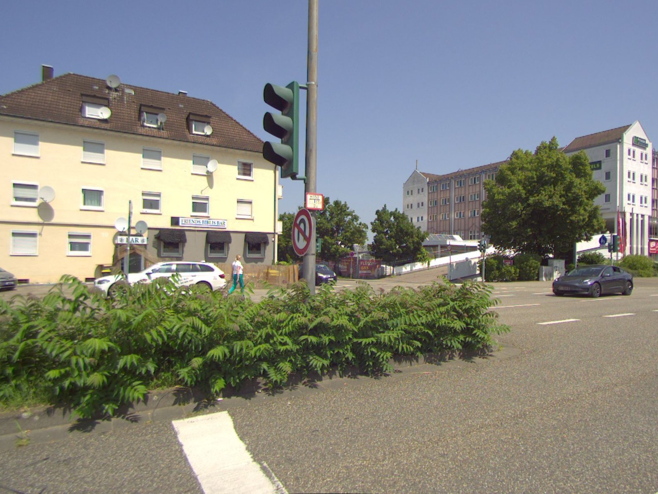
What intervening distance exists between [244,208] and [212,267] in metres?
14.4

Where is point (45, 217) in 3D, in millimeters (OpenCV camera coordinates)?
(-17046, -1693, 24623)

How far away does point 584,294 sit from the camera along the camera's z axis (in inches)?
699

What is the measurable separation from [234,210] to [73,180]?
10133 mm

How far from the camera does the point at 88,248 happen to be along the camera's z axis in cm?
2567

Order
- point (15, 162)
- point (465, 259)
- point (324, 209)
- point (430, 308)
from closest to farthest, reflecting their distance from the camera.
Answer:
point (430, 308) < point (15, 162) < point (465, 259) < point (324, 209)

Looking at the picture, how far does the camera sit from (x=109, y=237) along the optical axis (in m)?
26.2

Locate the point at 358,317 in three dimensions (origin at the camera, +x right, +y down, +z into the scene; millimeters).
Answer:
(382, 868, 5163)

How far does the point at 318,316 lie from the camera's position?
14.9 ft

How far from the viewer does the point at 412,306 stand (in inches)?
223

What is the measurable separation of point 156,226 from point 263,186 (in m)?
8.19

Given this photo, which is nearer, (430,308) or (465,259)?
(430,308)

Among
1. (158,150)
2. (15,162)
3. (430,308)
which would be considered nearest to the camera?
(430,308)

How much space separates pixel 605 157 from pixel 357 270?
37018mm

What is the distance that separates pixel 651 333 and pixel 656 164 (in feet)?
225

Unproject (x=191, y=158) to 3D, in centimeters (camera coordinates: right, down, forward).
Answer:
(-974, -603, 2885)

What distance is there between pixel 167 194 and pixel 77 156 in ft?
18.2

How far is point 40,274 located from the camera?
24.5 metres

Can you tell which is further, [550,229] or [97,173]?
[550,229]

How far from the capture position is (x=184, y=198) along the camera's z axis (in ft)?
93.3

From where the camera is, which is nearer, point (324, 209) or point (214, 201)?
point (214, 201)

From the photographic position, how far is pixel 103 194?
1028 inches

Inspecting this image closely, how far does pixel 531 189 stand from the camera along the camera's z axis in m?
30.6
